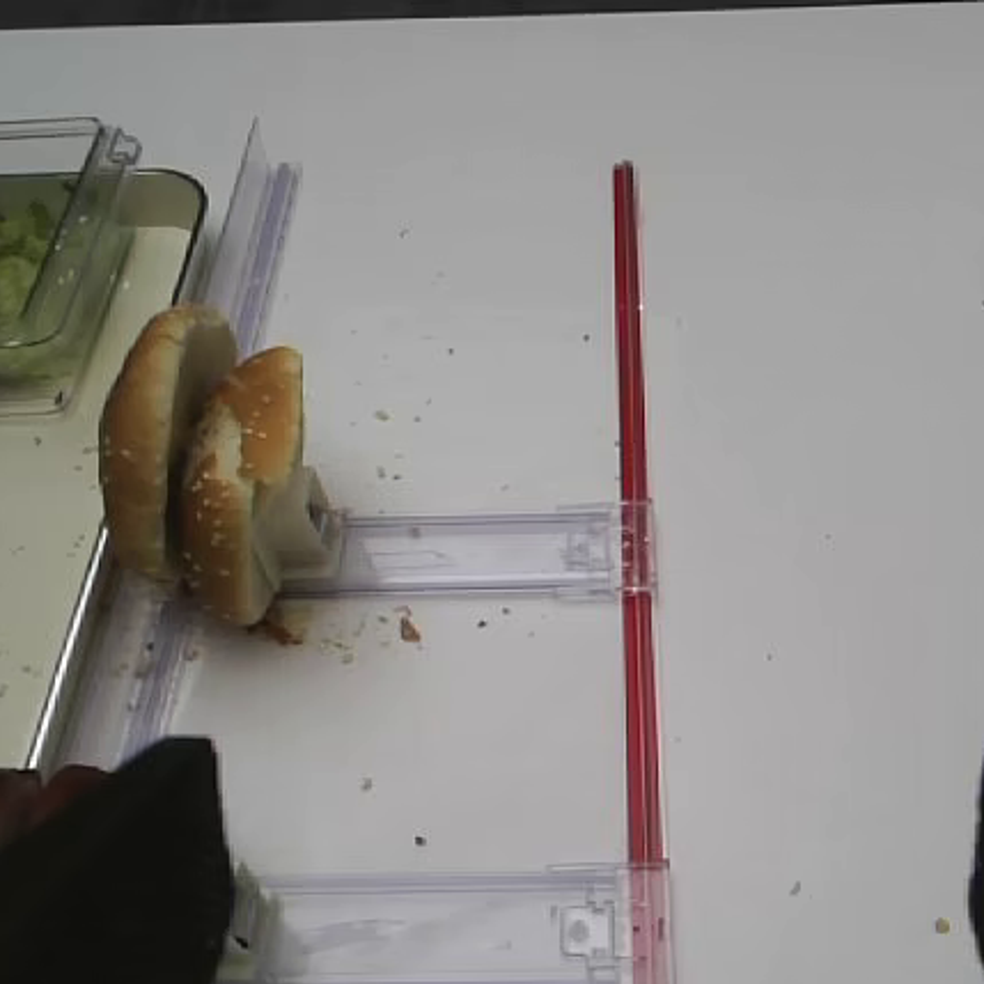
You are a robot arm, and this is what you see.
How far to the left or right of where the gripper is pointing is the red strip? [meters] Right by 0.015 m.
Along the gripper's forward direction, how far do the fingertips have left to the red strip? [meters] 0.202 m.
